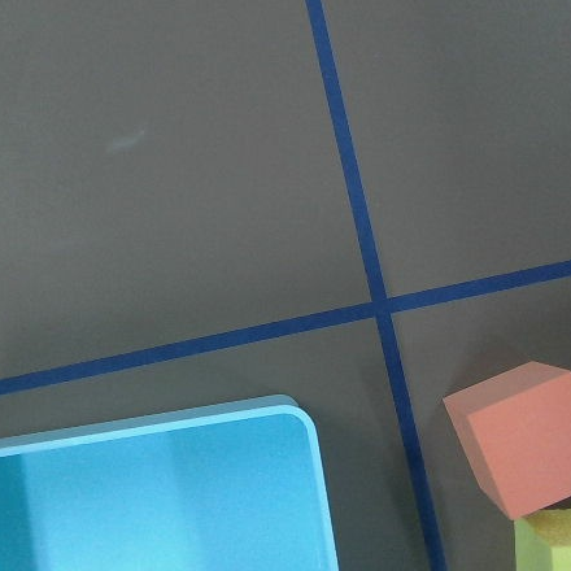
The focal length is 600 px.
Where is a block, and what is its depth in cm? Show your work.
Pixel: (526, 427)
Endpoints: (502, 374), (557, 501)
Apparent span = sqrt((557 - 502)^2 + (501 - 374)^2) = 138 px
True span: about 7.8 cm
Distance = focal length * true span / apparent span = 600 * 7.8 / 138 = 33.9 cm
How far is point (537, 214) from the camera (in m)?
0.393
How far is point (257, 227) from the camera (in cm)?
39.9
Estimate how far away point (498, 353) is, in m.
0.389
